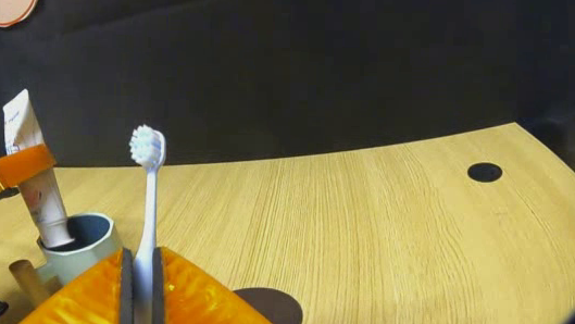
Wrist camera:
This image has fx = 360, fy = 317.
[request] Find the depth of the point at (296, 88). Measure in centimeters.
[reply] 53.2 centimeters
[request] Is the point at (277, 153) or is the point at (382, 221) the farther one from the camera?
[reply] The point at (277, 153)
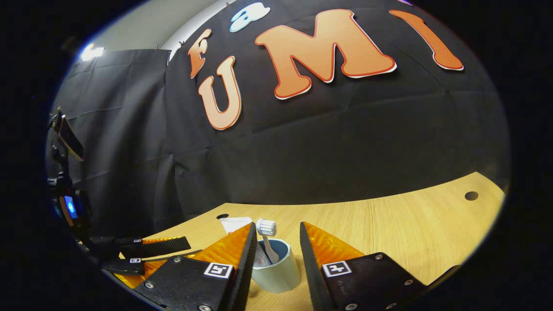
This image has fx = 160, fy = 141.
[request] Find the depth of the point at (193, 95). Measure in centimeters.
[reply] 70.5 centimeters
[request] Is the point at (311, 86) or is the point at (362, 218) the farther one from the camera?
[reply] The point at (311, 86)
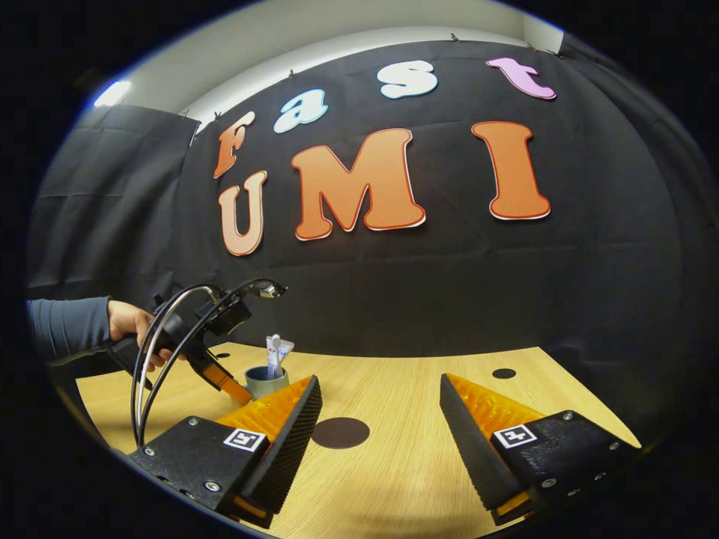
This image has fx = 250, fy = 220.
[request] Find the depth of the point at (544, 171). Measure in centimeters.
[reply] 39.5 centimeters
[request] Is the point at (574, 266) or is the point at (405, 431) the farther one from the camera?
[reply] The point at (574, 266)
